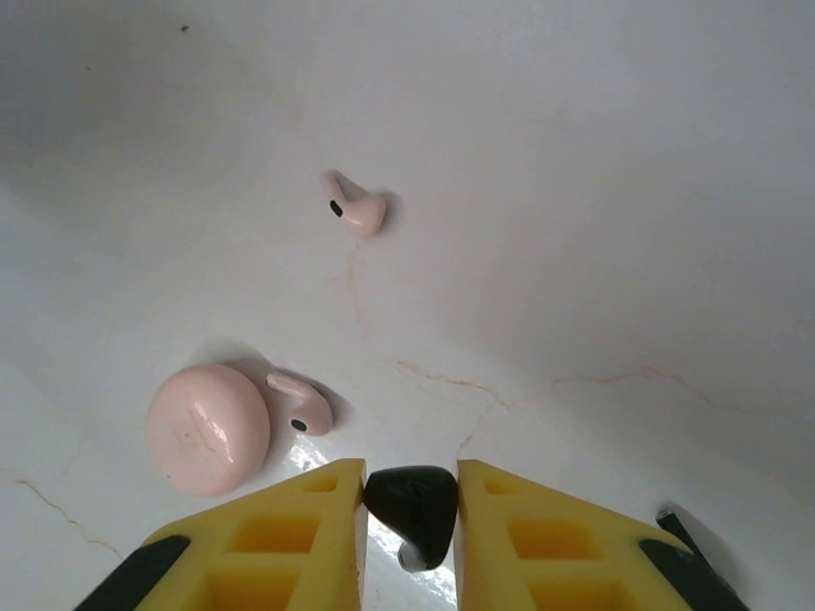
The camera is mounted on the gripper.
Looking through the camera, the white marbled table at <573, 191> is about 16.7 centimeters away.
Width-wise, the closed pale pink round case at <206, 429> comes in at 4.6 centimeters.
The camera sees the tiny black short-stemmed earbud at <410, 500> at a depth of 8.2 centimeters.
